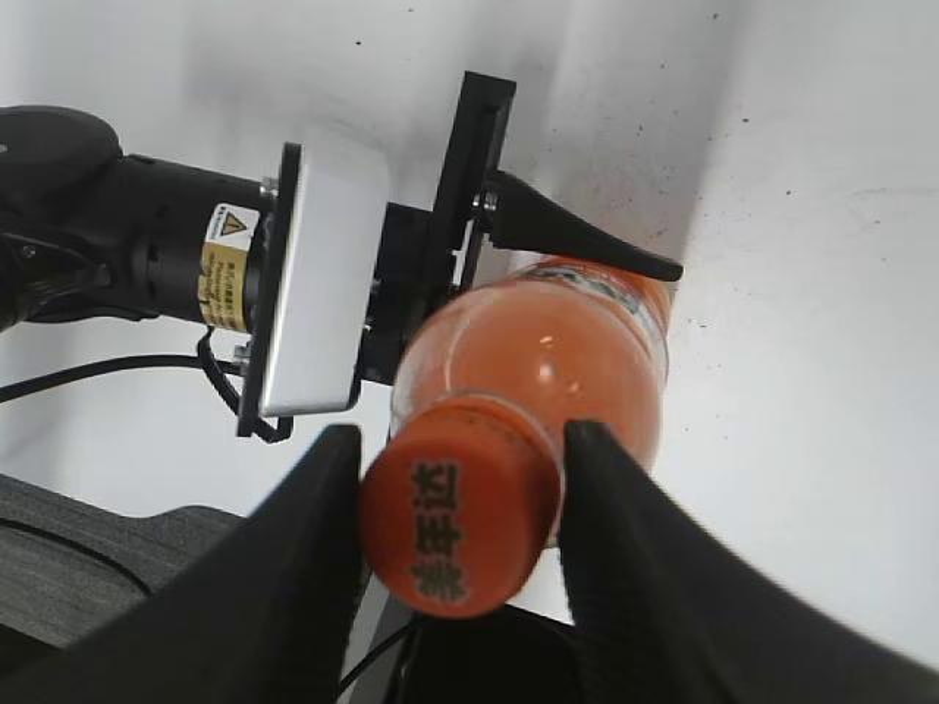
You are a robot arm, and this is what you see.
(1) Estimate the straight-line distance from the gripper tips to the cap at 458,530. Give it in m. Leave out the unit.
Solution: 0.02
